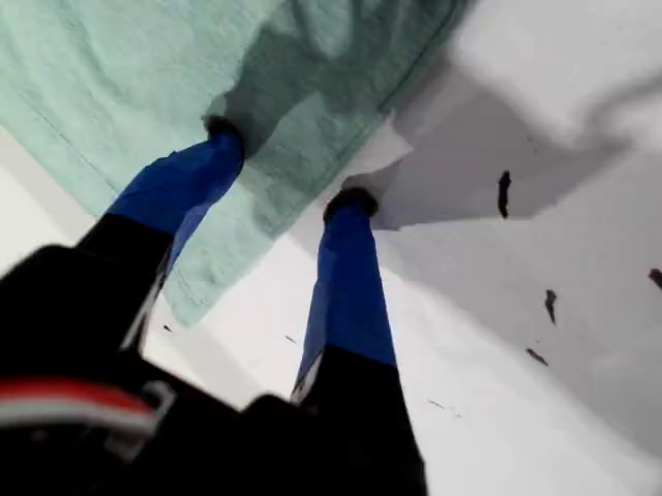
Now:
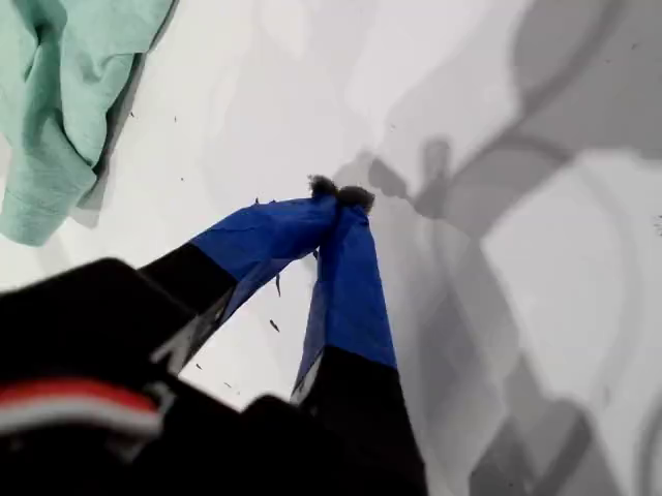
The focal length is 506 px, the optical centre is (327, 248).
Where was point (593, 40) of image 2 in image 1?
out of view
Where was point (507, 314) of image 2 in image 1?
out of view
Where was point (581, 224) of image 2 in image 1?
out of view
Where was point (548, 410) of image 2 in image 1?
out of view
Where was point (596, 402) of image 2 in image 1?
out of view
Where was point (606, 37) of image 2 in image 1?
out of view
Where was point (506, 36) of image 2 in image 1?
out of view
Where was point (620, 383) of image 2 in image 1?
out of view
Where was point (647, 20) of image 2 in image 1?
out of view
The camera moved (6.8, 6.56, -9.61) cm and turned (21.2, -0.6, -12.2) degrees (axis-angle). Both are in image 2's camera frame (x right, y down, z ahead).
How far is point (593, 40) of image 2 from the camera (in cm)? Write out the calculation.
Same point in image 1: out of view, so can't triangulate
Depth by eye ≈ 16.1 cm
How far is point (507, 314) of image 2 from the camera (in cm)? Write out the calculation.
Same point in image 1: out of view, so can't triangulate
Depth by eye ≈ 19.2 cm
